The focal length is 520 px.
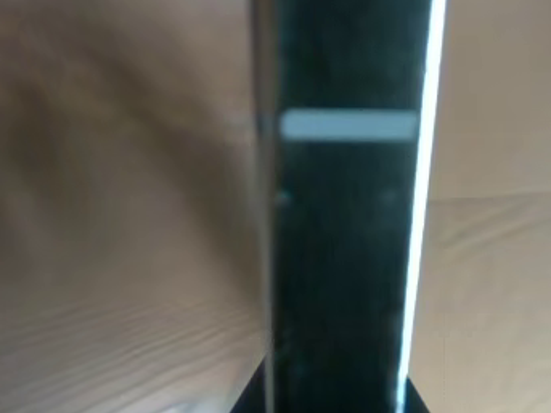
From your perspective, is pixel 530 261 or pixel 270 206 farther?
pixel 530 261

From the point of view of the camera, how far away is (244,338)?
0.456 metres

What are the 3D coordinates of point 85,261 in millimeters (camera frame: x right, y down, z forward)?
(-97, 28, 283)

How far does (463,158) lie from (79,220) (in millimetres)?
746

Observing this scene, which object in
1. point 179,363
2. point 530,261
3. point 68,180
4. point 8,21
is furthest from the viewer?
point 530,261

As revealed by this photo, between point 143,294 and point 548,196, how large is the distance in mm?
739

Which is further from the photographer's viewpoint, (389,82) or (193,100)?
(193,100)

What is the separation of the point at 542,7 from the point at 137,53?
757mm

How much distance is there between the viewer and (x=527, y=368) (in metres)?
0.859

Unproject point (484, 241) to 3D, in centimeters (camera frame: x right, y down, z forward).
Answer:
(36.4, 6.2, 87.9)

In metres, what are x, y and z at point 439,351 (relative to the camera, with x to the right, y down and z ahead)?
(0.295, 0.259, 0.921)

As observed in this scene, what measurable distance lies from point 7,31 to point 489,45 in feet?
2.641

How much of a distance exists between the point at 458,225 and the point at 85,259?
744 mm

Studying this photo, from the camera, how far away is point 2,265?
0.236 m

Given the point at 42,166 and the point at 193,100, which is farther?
the point at 193,100

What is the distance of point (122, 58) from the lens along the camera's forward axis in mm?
318

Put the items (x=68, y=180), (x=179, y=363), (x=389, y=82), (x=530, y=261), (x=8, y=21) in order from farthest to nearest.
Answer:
(x=530, y=261), (x=179, y=363), (x=68, y=180), (x=8, y=21), (x=389, y=82)

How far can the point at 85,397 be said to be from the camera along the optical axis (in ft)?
0.911

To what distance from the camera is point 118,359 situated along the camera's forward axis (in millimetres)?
302

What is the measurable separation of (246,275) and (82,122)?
8.81 inches

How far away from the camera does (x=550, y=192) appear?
2.721 feet

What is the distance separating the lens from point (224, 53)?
1.461 ft

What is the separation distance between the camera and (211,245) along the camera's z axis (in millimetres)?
410
